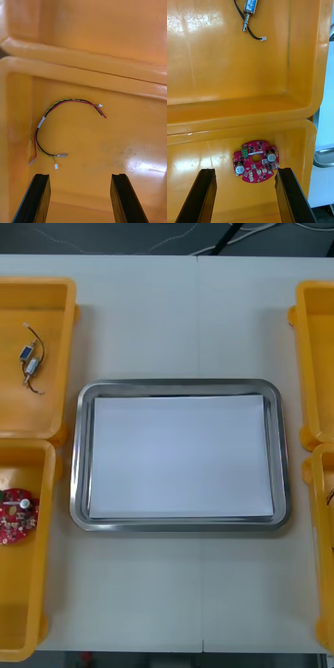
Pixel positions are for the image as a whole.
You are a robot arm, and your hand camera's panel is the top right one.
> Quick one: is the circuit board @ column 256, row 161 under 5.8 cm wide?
no
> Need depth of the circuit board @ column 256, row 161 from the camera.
27.1 cm
